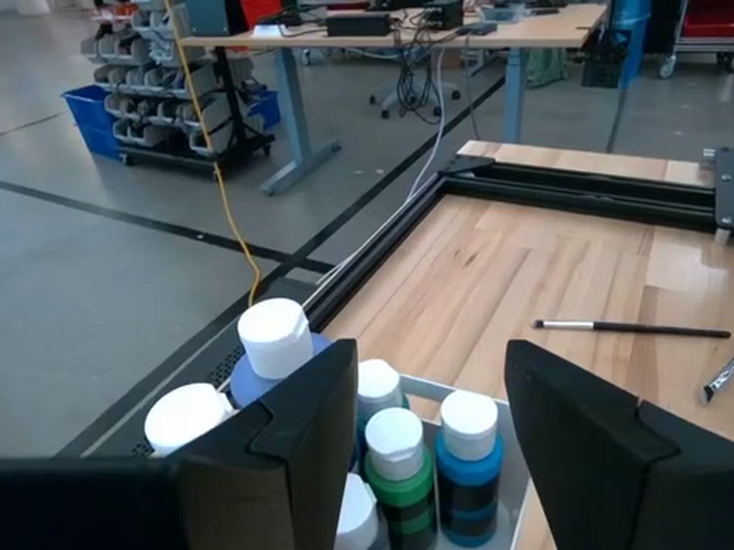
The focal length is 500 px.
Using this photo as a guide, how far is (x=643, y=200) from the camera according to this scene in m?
0.535

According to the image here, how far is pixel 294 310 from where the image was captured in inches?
7.99

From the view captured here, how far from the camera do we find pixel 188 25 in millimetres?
2322

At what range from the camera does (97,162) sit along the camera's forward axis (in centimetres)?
333.0

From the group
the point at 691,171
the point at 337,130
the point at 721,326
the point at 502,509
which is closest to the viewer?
the point at 502,509

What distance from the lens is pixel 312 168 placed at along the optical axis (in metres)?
2.900

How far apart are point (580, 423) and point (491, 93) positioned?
3886 millimetres

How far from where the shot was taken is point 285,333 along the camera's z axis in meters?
0.194

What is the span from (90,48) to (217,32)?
1002mm

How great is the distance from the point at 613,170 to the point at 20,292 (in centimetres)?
235.1

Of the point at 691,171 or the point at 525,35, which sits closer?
the point at 691,171

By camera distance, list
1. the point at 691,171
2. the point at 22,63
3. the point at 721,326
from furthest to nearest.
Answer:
1. the point at 22,63
2. the point at 691,171
3. the point at 721,326

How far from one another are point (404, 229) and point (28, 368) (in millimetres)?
1735

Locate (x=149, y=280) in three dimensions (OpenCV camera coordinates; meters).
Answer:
(-0.914, 0.023, 2.120)

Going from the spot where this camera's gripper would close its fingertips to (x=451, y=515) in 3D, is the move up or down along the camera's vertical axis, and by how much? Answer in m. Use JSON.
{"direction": "down", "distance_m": 0.106}

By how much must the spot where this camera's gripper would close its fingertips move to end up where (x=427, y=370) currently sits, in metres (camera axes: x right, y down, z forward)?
(0.033, 0.056, 0.283)

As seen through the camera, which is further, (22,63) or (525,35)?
(22,63)

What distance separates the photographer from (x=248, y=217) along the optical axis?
8.142ft

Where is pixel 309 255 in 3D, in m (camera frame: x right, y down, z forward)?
(-0.243, -0.082, 2.147)

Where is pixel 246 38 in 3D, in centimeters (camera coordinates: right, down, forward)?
(-51.5, -102.0, 215.9)

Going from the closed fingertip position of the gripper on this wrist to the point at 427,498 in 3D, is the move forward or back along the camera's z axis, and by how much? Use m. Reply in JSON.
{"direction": "forward", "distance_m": 0.133}

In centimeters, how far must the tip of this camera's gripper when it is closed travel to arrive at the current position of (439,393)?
17.3

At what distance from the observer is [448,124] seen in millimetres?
3255

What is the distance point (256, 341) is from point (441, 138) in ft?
10.023

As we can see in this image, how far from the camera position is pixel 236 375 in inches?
8.49

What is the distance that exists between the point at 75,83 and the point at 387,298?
5544mm

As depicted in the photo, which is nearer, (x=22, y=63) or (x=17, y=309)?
(x=17, y=309)
